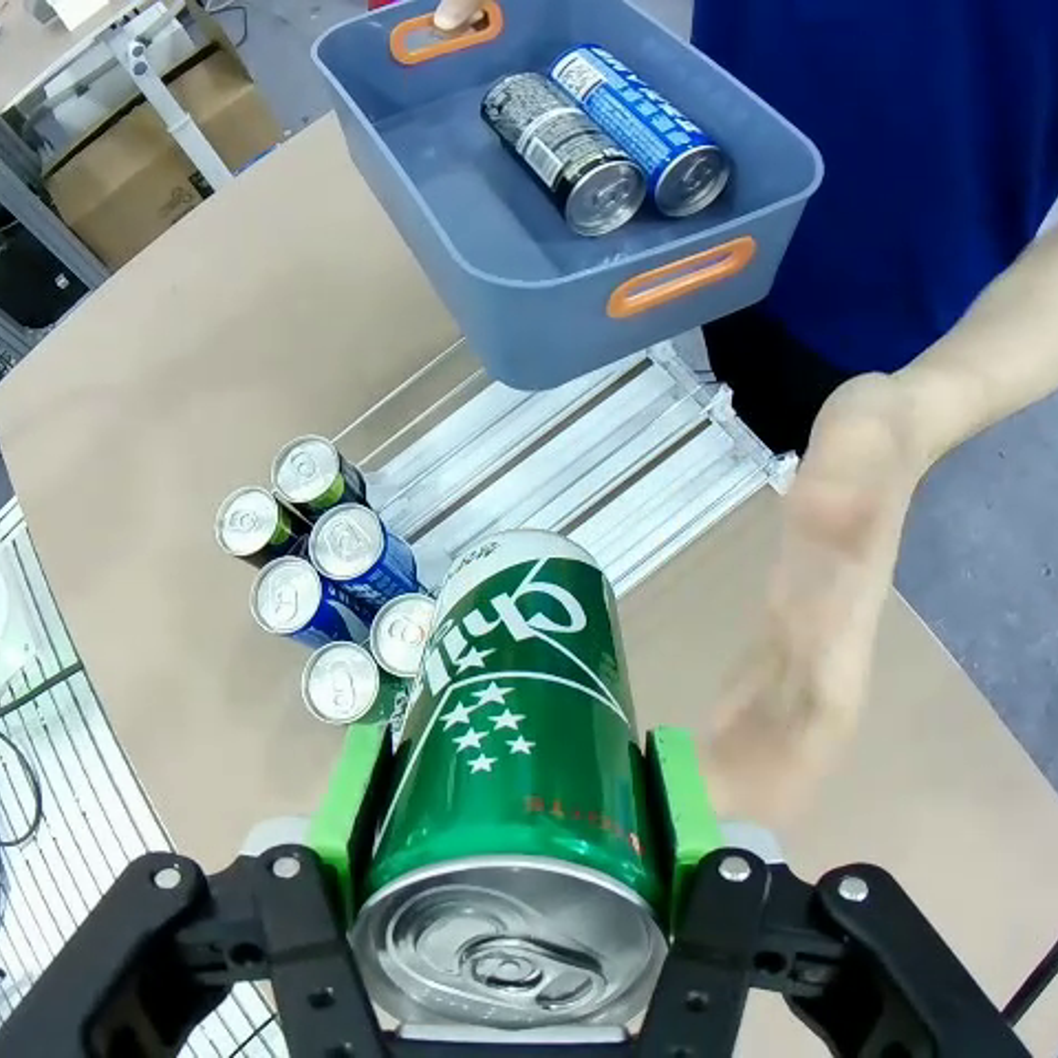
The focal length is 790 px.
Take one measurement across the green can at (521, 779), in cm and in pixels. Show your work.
Actual span ≈ 4.0 cm
Edges: (395, 779), (642, 779)
Apparent span = 642 - 395 = 247 px
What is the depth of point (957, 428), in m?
0.307
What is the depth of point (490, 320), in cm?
36.3
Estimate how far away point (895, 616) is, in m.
0.560
